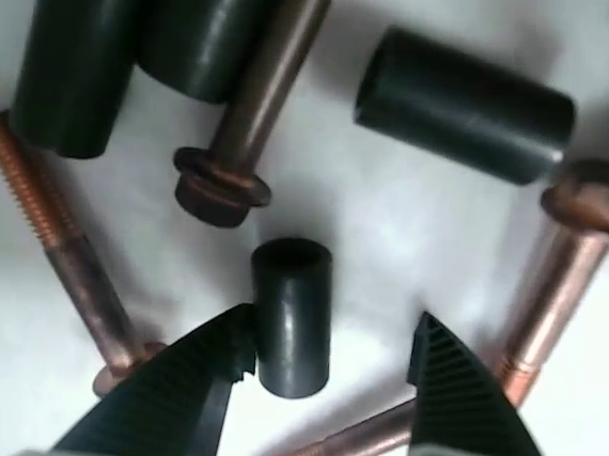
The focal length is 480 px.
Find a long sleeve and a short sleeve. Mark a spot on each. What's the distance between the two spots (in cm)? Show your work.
Long sleeve: pixel (464, 103), depth ~ 9.2 cm
Short sleeve: pixel (293, 314), depth ~ 11.9 cm
Difference across the image ~ 5.4 cm
Depth difference = 11.9 - 9.2 = 2.7 cm
Straight-line distance = sqrt(difference across the image**2 + depth difference**2) = sqrt(5.4**2 + 2.7**2) = 6.0 cm
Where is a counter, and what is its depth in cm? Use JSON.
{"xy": [383, 242], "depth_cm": 12.4}
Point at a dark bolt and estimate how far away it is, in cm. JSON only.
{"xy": [243, 114], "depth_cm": 9.8}
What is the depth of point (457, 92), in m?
0.091
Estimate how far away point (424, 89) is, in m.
0.091
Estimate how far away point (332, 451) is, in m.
0.148
